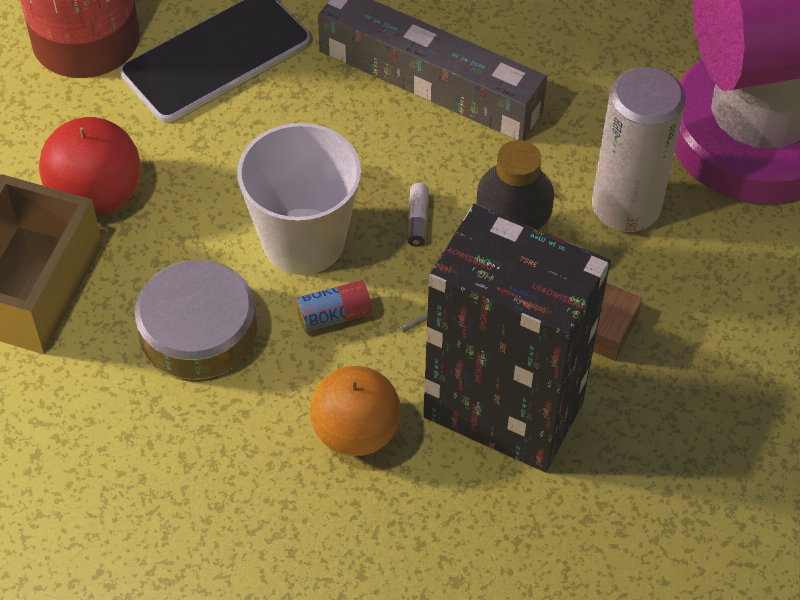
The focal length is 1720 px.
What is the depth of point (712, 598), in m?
1.130
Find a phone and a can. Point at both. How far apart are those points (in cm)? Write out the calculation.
Phone: pixel (214, 57), depth: about 138.0 cm
Can: pixel (637, 148), depth: about 121.0 cm
Offset in the image plane: about 32.9 cm
Depth offset = 138.0 - 121.0 = 17.0 cm
Straight-line distance = sqrt(offset in the image plane^2 + depth offset^2) = sqrt(32.9^2 + 17.0^2) = 37.0 cm
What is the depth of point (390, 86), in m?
1.375
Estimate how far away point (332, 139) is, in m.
1.240
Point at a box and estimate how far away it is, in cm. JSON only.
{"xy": [511, 335], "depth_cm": 106.6}
